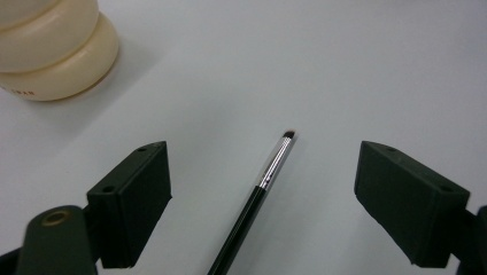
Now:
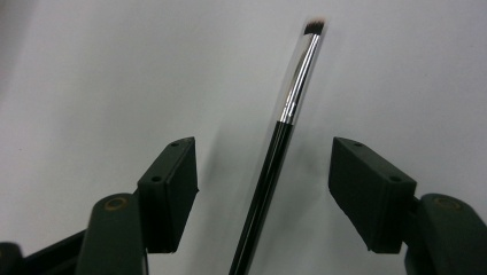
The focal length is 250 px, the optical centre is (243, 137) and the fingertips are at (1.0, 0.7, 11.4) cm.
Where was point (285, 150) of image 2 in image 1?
[261, 203]
